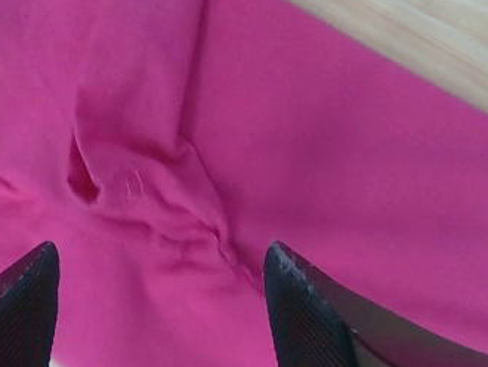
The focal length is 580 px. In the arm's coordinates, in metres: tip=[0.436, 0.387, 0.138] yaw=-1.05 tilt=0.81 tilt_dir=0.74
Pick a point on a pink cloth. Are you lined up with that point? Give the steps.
Pink cloth: at (40, 62)
Where the gripper would land if it went straight down: (215, 209)
Offset right in the picture ≈ -0.079 m
Offset up in the picture ≈ 0.064 m
Picture right, in the arm's axes = (cos(yaw), sin(yaw)) = (cos(-1.05), sin(-1.05)) = (0.498, -0.867)
Picture up, in the arm's axes = (-sin(yaw), cos(yaw)) = (0.867, 0.498)
Move = offset right · picture right + offset up · picture up = -0.079 · (0.498, -0.867) + 0.064 · (0.867, 0.498) = (0.016, 0.100) m
Target = tip + move = (0.436, 0.387) + (0.016, 0.100) = (0.452, 0.487) m
Distance to move = √(0.016² + 0.100²) = 0.101 m
Lined up (within 0.02 m)? 0.101 ≥ 0.02, so no
